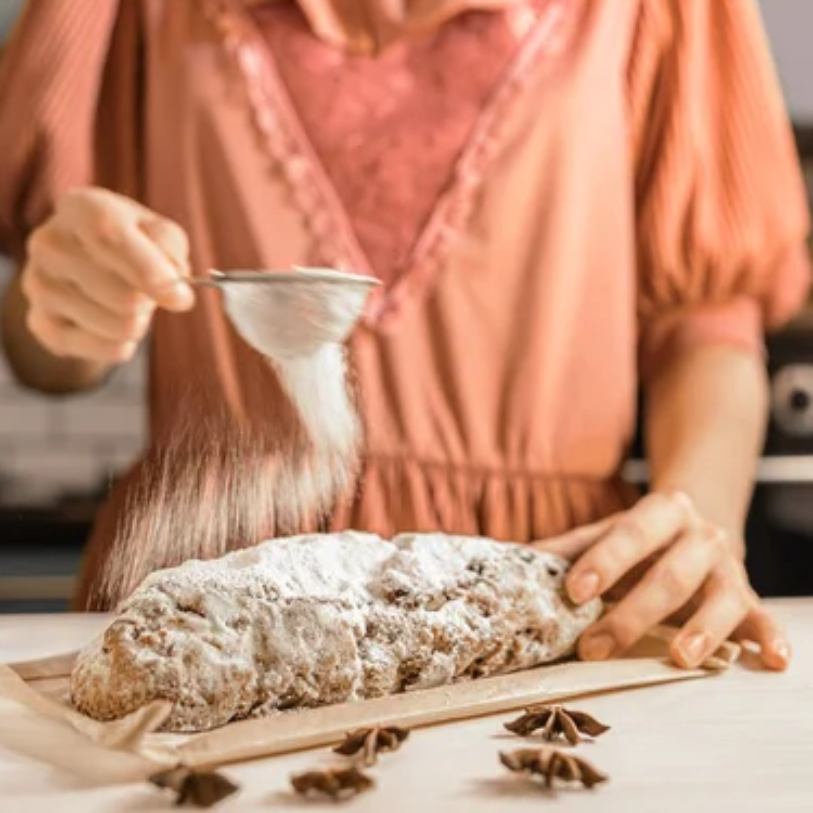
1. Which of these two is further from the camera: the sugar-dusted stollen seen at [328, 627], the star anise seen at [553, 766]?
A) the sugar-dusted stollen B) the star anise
A
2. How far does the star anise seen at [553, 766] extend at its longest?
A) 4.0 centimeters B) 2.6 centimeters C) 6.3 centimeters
A
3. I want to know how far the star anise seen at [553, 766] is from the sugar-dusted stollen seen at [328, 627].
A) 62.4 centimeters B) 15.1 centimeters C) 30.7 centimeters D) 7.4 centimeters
B
